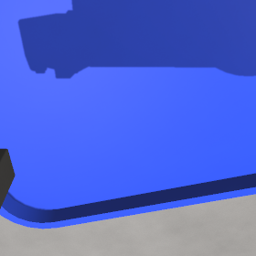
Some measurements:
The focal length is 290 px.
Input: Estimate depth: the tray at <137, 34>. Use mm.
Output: 132
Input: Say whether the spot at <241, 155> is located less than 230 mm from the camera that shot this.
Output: Yes
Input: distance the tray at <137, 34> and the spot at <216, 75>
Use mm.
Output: 46
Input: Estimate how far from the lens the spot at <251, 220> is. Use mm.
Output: 225
